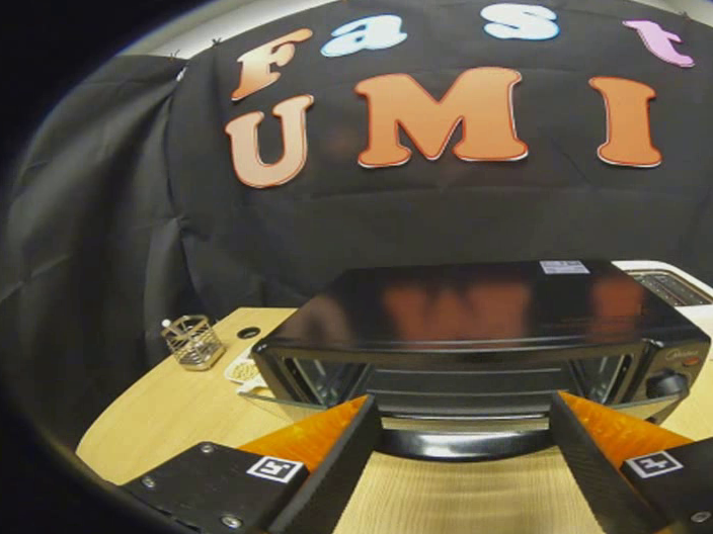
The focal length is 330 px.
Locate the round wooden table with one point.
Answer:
(141,427)

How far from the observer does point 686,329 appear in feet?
0.43

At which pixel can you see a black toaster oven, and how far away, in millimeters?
(476,309), 242 millimeters

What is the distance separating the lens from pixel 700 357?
11.7 cm

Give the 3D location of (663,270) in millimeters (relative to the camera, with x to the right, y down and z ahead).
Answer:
(426, 0, 309)

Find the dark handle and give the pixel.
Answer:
(465,444)

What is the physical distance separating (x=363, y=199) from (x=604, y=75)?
2.051 feet

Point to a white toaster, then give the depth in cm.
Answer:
[681,290], 25.0 cm

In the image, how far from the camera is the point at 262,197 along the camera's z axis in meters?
0.85

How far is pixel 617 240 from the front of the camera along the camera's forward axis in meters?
0.52

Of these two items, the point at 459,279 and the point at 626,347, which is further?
the point at 459,279

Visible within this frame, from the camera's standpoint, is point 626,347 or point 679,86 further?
point 679,86

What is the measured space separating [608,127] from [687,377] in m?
0.60

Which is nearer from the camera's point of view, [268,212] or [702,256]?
[702,256]

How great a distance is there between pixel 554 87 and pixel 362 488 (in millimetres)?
806

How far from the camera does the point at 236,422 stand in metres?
0.40

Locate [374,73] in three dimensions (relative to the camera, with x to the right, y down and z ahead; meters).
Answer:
(-0.005, -0.489, 0.604)

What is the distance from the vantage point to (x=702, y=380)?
222 mm

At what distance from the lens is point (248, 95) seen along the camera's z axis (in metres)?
0.76

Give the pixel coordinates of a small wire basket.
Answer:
[192, 342]

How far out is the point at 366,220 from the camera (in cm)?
74.2

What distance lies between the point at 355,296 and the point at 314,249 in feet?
1.70
